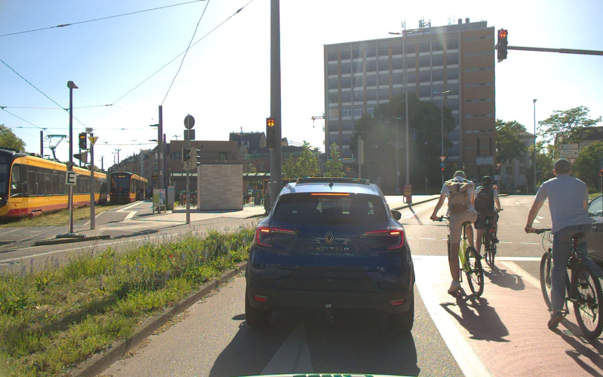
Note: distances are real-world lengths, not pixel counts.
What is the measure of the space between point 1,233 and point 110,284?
1513 cm

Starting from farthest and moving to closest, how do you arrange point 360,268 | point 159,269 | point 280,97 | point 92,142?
point 92,142 → point 280,97 → point 159,269 → point 360,268

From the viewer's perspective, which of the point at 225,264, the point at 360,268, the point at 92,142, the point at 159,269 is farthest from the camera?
the point at 92,142

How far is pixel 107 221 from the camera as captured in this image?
933 inches

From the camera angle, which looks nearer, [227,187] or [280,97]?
[280,97]

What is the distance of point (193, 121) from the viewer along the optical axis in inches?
882

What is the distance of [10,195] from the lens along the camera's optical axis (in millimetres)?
23856

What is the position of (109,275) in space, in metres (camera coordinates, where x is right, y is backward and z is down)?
(-2.97, -7.64, 1.29)

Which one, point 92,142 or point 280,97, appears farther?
point 92,142

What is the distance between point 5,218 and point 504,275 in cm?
2318

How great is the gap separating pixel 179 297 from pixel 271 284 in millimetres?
1830

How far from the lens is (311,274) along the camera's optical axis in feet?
16.5

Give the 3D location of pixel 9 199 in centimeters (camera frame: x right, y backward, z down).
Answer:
(-1393, -2379, 61)

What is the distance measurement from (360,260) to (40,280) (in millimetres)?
4574

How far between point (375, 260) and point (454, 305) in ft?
8.19

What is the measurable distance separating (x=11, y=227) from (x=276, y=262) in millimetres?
20810

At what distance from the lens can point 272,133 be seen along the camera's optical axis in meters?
14.1

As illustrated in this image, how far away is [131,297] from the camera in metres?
5.88

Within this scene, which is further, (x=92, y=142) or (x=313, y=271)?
(x=92, y=142)

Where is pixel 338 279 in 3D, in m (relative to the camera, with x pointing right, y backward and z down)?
(0.32, -4.98, 0.88)

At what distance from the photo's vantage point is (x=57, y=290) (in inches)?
255

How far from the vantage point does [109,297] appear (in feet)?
20.4

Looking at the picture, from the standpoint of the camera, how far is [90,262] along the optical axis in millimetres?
7584
